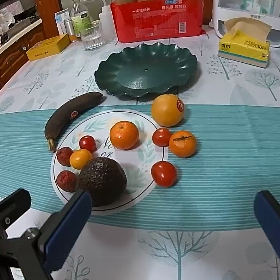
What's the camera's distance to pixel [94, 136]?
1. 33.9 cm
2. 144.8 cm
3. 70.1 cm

1

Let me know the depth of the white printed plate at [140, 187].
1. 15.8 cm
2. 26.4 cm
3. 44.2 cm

2

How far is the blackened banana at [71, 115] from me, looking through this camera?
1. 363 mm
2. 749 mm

1

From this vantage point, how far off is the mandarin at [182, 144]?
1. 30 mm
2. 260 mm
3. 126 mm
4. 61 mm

2

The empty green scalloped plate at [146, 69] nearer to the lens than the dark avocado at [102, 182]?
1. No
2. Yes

1

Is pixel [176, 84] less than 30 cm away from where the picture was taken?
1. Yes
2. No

2

